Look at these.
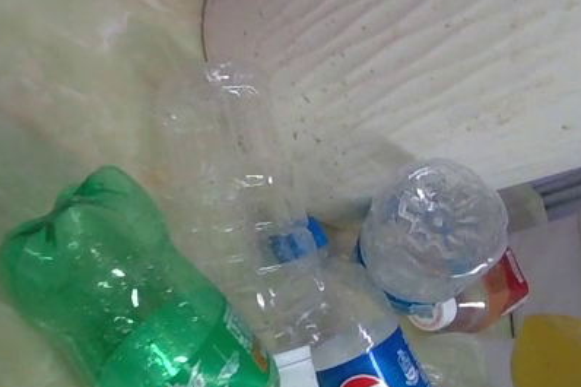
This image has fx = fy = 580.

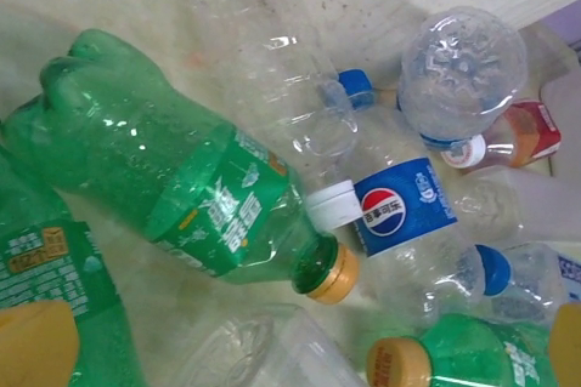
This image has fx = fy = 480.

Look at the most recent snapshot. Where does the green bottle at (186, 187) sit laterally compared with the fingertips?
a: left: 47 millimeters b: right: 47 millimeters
a: left: 47 millimeters
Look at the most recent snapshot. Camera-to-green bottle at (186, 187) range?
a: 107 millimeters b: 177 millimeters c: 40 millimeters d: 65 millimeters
b: 177 millimeters
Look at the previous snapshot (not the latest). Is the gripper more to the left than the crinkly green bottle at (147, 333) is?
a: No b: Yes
a: No
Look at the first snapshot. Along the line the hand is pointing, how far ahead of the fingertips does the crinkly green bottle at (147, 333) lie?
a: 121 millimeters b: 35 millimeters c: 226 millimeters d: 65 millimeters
d: 65 millimeters
